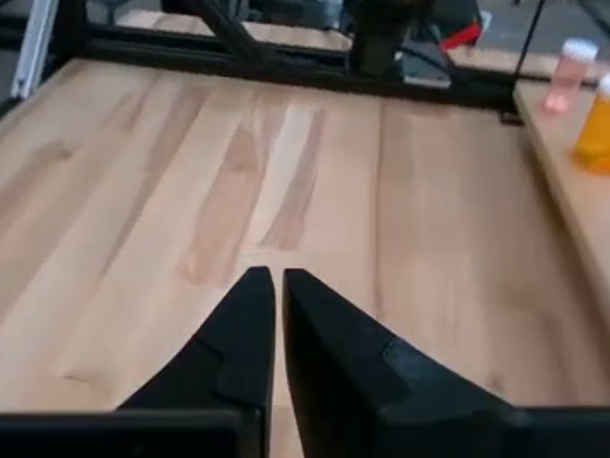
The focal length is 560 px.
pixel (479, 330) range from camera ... 38.2 cm
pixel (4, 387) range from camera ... 30.3 cm
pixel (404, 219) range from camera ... 46.7 cm
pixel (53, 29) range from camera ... 61.7 cm
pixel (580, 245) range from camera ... 40.1 cm
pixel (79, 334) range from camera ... 33.8 cm
